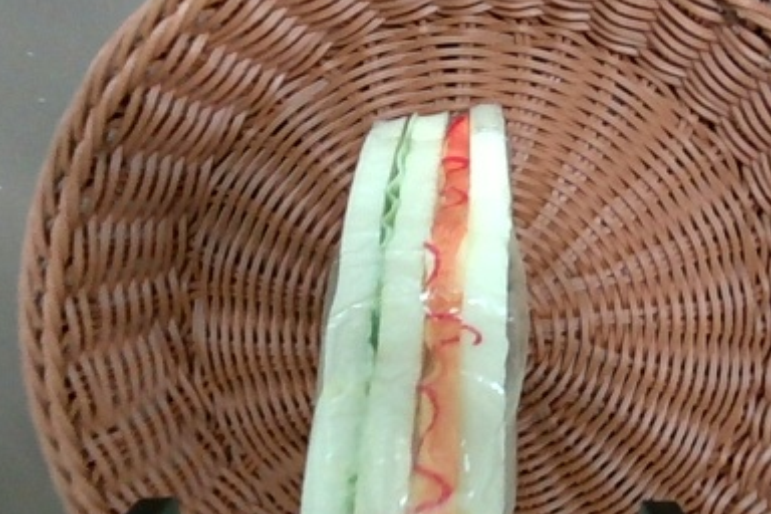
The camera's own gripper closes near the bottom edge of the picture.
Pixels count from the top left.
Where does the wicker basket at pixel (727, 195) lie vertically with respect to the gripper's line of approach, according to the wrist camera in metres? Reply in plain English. In the wrist camera image, the vertical offset of the wicker basket from the gripper's pointing line is 0.057 m up.
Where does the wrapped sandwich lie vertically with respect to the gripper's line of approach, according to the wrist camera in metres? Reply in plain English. In the wrist camera image, the vertical offset of the wrapped sandwich from the gripper's pointing line is 0.014 m up.
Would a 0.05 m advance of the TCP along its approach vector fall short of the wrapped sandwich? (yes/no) no
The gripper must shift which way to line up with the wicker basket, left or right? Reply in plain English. To reach the wicker basket, the hand has to go right.
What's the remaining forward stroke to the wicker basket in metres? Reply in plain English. Measured along the approach axis, the fingertips are short of the wicker basket by 0.125 m.
